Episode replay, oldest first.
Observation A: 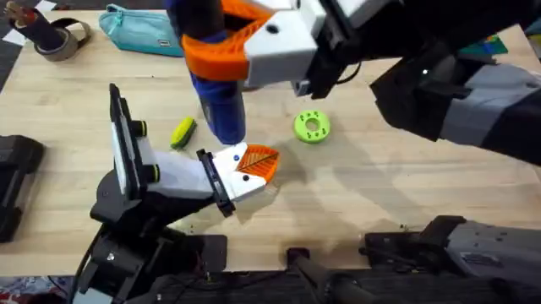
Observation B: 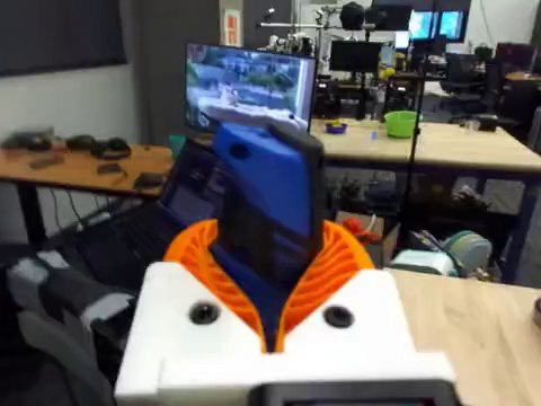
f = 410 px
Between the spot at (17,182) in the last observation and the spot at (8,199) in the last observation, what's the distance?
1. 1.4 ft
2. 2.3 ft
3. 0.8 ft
2. 2.3 ft
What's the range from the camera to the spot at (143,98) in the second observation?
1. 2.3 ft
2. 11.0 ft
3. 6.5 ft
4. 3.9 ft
2. 11.0 ft
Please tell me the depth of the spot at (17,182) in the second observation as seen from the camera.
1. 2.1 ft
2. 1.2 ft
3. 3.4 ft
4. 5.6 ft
4. 5.6 ft
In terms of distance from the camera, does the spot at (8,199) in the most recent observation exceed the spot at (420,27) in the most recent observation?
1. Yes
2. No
2. No
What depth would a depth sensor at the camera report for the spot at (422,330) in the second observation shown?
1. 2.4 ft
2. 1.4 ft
1. 2.4 ft
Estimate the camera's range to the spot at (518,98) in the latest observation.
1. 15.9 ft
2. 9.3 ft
1. 15.9 ft
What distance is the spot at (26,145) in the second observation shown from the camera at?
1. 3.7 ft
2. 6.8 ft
2. 6.8 ft
